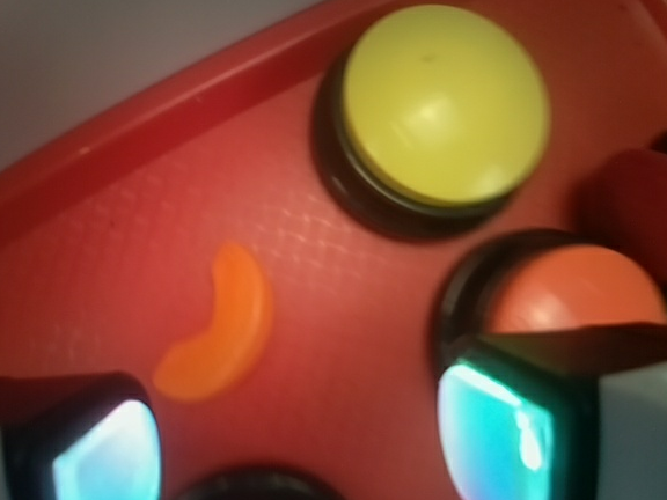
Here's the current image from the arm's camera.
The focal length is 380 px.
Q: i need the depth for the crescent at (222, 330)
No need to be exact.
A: 13 cm
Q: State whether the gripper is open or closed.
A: Open
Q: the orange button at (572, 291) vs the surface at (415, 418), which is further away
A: the surface at (415, 418)
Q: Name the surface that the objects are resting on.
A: A red textured tray
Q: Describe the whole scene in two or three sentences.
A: A red tray with a raised rim holds a curved orange piece and round push buttons with black bases, one with a yellow top and one with an orange-red top. Part of another black round object shows at the bottom edge. Two dark gripper fingers with shiny, pale blue-green tips reach in from the lower left and lower right.
